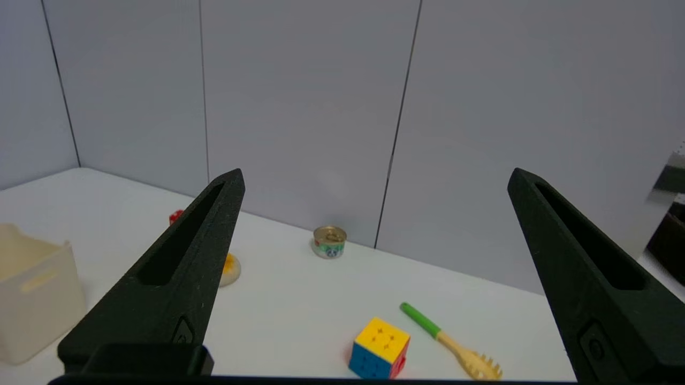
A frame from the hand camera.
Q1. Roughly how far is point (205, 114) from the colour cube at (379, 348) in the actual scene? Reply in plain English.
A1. That's roughly 560 mm.

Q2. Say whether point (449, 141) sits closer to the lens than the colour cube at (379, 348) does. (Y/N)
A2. N.

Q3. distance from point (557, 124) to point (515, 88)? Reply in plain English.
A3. I'd say 84 mm.

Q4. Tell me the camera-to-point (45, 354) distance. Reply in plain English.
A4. That's 432 mm.

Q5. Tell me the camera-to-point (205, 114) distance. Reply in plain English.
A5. It's 710 mm away.

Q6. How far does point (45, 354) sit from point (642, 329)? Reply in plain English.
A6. 594 mm or so.

